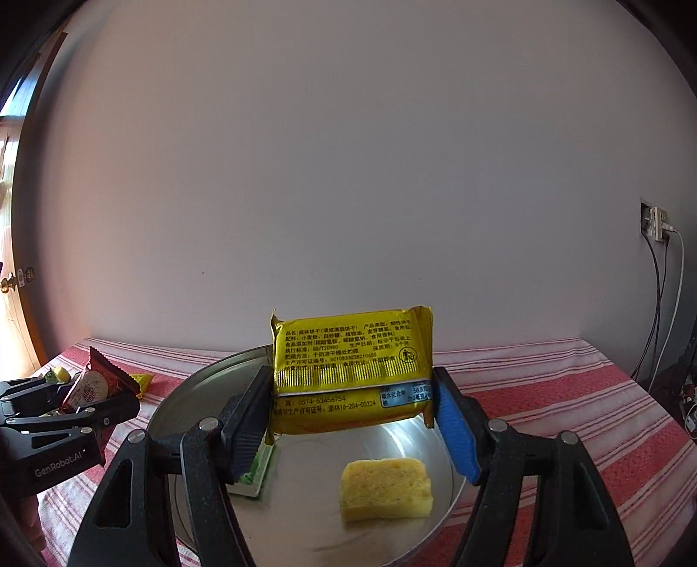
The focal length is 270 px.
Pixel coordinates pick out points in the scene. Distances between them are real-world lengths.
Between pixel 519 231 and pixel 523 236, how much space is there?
0.037 feet

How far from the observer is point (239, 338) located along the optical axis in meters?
0.423

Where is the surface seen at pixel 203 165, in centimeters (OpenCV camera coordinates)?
(-23.3, -21.3, 33.6)

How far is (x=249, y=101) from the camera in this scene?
30.2 centimetres

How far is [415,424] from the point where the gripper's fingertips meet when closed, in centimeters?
16.4

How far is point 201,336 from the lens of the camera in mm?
427

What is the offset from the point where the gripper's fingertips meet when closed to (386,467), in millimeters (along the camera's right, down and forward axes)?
(27, 95, 52)

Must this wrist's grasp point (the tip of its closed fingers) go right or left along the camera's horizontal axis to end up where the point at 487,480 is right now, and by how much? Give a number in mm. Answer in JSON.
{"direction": "right", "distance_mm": 34}

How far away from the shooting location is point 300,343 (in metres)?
0.111

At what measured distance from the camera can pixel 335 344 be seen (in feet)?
0.366

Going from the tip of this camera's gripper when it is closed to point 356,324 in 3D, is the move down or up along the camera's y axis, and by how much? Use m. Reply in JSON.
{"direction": "up", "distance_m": 0.026}

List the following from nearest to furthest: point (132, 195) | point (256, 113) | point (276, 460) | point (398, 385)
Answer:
point (398, 385)
point (276, 460)
point (256, 113)
point (132, 195)

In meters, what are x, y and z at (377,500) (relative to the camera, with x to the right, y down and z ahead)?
(0.019, 0.141, 0.150)

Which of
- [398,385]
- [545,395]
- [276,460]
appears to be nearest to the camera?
[398,385]

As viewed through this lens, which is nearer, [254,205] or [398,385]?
[398,385]

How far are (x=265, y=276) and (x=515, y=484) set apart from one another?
0.390m

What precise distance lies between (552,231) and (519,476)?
1.438 feet

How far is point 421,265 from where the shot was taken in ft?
1.214

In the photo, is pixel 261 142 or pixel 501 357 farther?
pixel 501 357

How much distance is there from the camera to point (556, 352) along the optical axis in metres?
0.355

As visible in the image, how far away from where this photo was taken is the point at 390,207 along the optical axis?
1.138 feet

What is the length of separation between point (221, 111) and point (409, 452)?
517 mm

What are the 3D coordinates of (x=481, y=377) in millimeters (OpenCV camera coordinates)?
(181, 107, 330)

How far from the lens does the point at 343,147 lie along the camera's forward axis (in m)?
0.323

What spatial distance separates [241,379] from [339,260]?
206 millimetres

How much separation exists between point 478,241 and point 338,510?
1.216ft

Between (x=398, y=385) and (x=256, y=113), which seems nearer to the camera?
(x=398, y=385)
